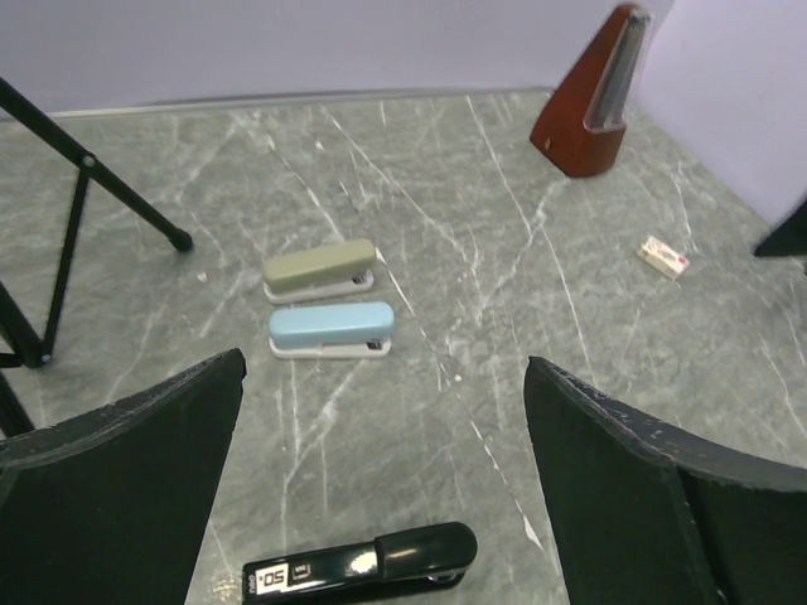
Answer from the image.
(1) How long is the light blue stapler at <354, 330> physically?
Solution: approx. 10 centimetres
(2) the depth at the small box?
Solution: approx. 60 centimetres
